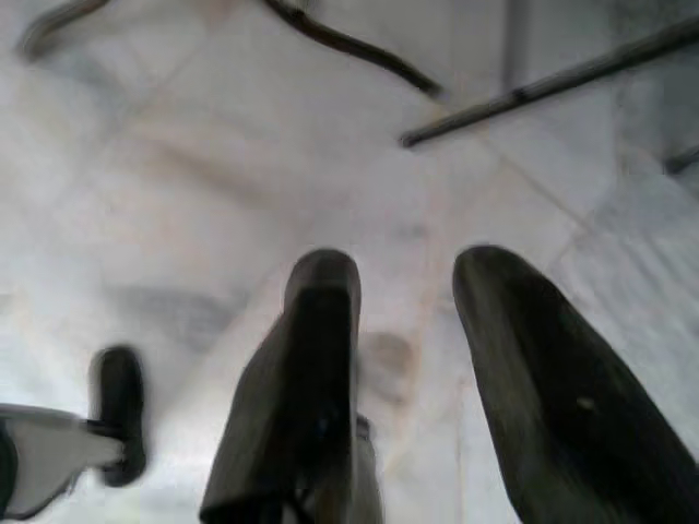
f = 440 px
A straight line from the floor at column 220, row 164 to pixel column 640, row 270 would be 65.4 cm long.
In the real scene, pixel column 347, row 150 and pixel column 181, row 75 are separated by 27.3 cm, point to point.
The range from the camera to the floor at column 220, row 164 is 64.6 cm.
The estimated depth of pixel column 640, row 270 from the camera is 66.9 cm.
